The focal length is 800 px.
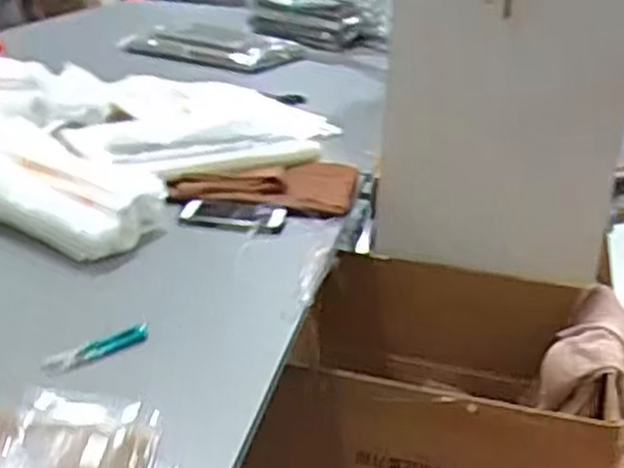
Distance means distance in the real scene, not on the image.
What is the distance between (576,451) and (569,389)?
0.107m

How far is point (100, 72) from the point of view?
176.0cm

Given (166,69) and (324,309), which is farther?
(166,69)

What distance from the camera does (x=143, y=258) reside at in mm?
913

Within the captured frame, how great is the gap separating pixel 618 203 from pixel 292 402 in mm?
1088

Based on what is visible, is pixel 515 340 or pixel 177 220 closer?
pixel 177 220

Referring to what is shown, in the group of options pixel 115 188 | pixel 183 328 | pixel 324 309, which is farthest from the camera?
pixel 324 309

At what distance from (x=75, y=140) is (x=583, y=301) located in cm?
77.6

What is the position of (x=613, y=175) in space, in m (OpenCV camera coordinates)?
(0.672, -0.130, 1.780)

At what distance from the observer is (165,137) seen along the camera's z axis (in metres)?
1.369

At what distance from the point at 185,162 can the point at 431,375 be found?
0.529m

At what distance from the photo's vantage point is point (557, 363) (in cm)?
102.2

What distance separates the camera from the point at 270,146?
1172 mm

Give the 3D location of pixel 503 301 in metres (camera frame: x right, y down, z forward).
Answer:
(0.307, 0.109, 1.282)

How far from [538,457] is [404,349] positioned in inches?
18.43

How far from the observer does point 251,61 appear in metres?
1.734

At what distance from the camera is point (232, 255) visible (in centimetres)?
93.6

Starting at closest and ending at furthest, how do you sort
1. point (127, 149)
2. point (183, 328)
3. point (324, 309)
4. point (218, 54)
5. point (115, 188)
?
point (183, 328) → point (115, 188) → point (127, 149) → point (324, 309) → point (218, 54)

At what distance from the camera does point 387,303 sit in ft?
4.156

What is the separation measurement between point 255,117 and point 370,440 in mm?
690

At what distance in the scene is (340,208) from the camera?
104.8cm

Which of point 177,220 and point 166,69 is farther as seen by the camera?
point 166,69

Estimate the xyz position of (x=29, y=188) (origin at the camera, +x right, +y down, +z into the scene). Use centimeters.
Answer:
(-32.2, -5.1, 90.9)
